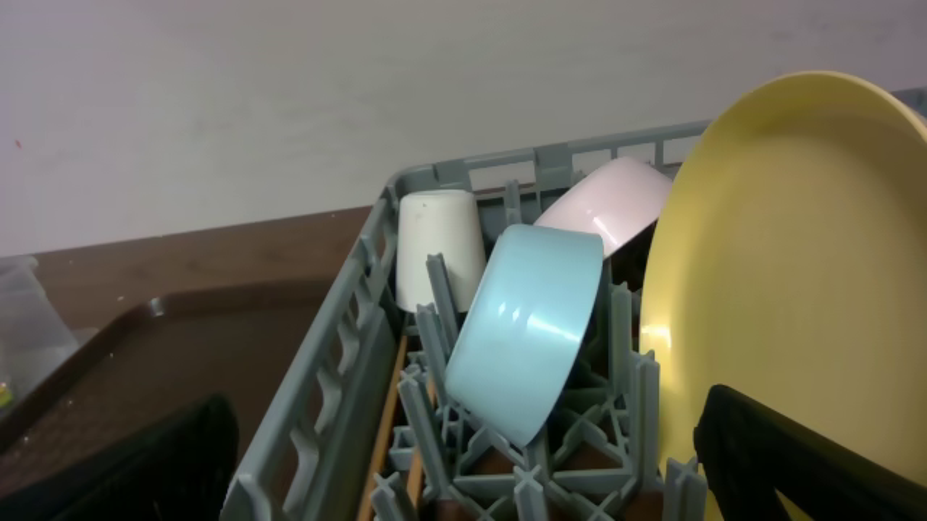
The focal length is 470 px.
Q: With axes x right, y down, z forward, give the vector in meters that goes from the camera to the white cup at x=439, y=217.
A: (-0.014, -0.028, 0.330)
